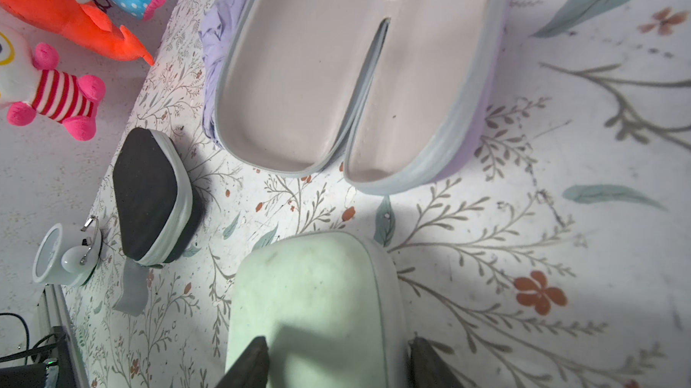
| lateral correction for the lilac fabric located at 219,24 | Left. |
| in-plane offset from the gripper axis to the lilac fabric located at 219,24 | 104 mm to the left, 121 mm up. |
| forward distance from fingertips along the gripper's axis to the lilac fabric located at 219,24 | 193 mm. |
